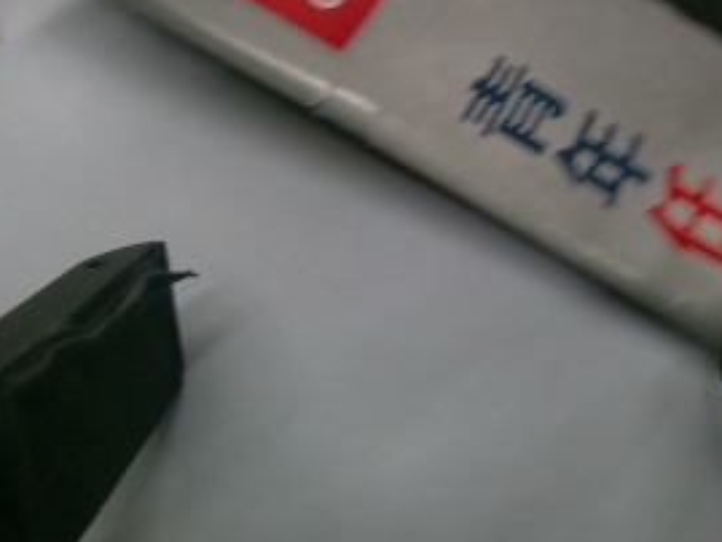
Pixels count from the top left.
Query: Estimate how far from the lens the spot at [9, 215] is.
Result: 0.113 m
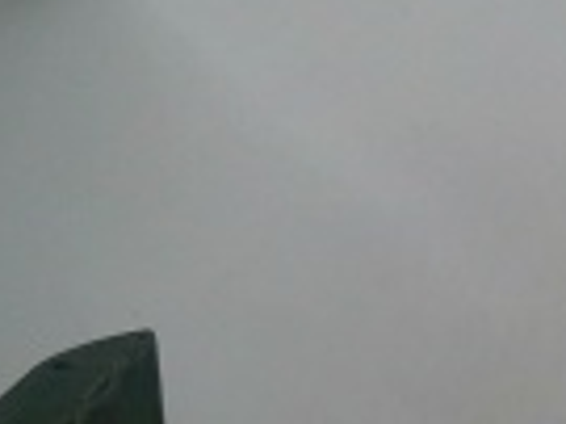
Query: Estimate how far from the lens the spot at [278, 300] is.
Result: 0.183 m
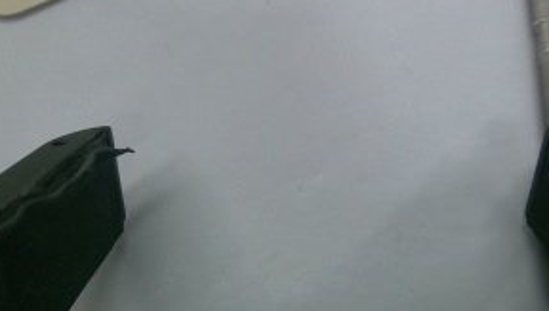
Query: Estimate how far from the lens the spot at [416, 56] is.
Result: 0.113 m
